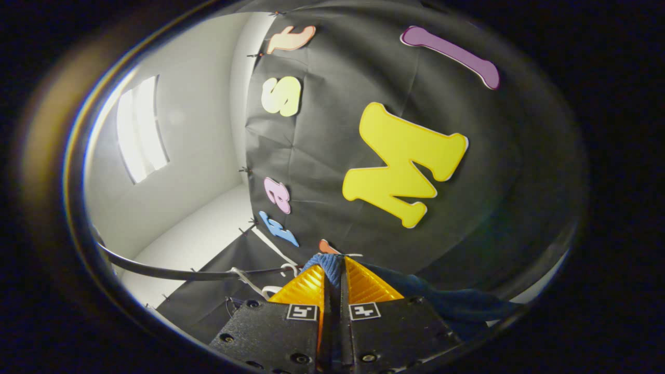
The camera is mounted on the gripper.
depth difference (the point at [450, 218] farther than the point at [415, 90])	8 centimeters
spatial distance the point at [450, 218] to the point at [258, 246]	133 centimeters
depth reading for the point at [380, 150]	43 centimeters
estimated depth of the point at [457, 258]	41 centimeters
distant one of the point at [278, 111], the point at [258, 246]	the point at [258, 246]
the point at [193, 162] depth from viewpoint	144 centimeters
